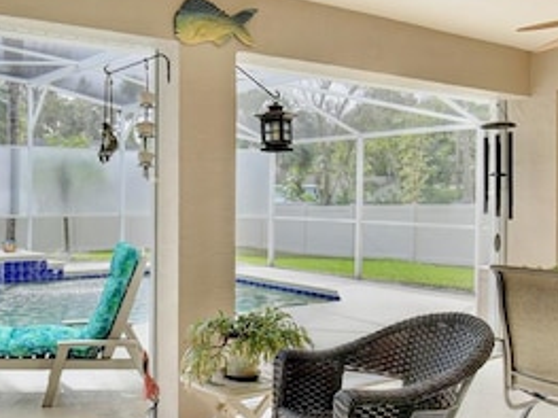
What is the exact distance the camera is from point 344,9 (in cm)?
423

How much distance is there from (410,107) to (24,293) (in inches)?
200

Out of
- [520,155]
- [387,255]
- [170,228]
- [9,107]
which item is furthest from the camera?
[387,255]

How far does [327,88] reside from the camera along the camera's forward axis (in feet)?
29.8

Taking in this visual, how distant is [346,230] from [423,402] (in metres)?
7.26

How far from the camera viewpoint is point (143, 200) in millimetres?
9069

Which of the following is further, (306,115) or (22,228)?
(306,115)

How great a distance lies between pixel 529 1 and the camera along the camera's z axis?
13.8 ft

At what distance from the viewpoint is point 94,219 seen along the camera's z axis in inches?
342

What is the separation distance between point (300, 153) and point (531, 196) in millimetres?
4771

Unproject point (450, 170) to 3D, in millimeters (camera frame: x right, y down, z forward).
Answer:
(2038, -492, 8842)

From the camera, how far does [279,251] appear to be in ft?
34.2

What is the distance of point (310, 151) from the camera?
10009 mm

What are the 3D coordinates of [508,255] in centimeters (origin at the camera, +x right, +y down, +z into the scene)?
(174, 36, 576)

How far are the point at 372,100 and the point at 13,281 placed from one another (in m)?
5.01

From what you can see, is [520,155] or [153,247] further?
[520,155]

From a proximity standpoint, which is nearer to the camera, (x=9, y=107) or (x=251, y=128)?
(x=9, y=107)

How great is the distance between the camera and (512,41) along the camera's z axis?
17.5ft

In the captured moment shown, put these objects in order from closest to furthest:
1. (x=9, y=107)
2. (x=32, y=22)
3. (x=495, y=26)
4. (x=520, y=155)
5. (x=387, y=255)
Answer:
(x=32, y=22) → (x=495, y=26) → (x=520, y=155) → (x=9, y=107) → (x=387, y=255)

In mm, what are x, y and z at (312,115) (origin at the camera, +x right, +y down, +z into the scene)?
(423, -1340, 9646)

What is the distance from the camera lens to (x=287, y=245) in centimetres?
1035

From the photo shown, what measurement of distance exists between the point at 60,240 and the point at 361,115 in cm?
437

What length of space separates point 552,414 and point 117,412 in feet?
8.19
